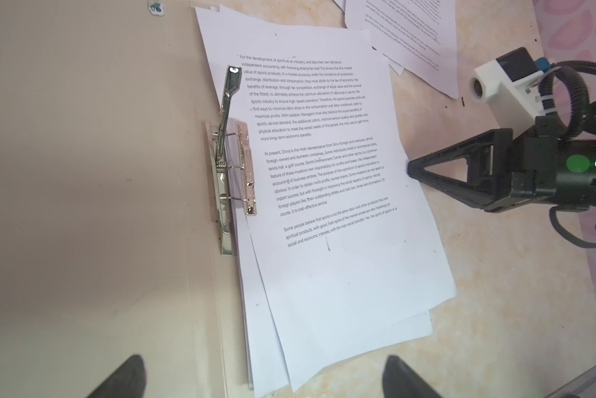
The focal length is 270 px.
If you walked around to the far side and faced the camera, would the metal spine clip be on your left or right relative to the opened beige folder?
Answer:
left
With x increasing rightward in the image, would sorting the list [the metal spine clip, the opened beige folder] by descending x leave it unchanged?
Answer:
yes
